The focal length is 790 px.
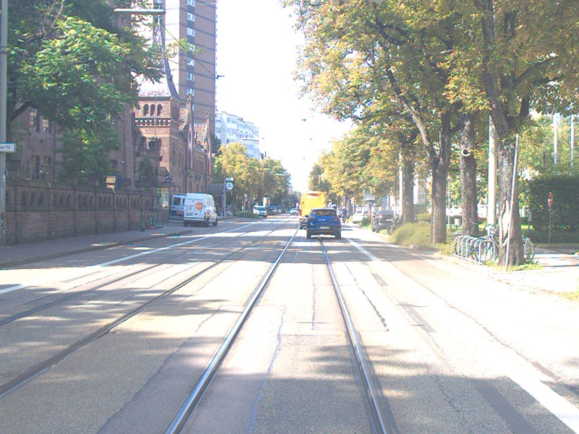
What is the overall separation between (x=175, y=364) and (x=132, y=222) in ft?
131

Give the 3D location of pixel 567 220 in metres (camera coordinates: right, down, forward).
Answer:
(12.46, 0.14, 35.04)

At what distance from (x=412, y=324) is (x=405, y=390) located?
3.69m

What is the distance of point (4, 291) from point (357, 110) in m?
31.3

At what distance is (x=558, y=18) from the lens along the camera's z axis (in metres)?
14.9

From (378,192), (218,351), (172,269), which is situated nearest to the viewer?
(218,351)

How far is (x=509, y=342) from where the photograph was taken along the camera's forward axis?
30.4 feet

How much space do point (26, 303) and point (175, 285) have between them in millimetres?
3504

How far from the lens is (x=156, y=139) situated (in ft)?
258

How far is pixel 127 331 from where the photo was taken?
9616mm

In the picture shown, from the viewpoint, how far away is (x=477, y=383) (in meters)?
7.10

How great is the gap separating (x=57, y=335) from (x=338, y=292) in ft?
21.3

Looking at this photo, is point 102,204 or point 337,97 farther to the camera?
point 102,204

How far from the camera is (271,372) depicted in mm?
7330

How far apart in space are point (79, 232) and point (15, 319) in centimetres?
2580

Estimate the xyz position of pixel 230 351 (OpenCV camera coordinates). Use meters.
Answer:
(-0.63, 1.38, 8.60)

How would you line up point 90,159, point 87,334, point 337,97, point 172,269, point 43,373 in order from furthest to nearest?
point 90,159 → point 337,97 → point 172,269 → point 87,334 → point 43,373

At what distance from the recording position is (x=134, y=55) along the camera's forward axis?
34.9 meters

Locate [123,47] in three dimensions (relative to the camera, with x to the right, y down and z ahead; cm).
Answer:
(-716, -702, 3446)

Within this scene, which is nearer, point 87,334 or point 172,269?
point 87,334

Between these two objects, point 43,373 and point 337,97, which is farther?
point 337,97

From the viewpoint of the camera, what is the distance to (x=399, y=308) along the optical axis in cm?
1207

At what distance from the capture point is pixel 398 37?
2987 cm
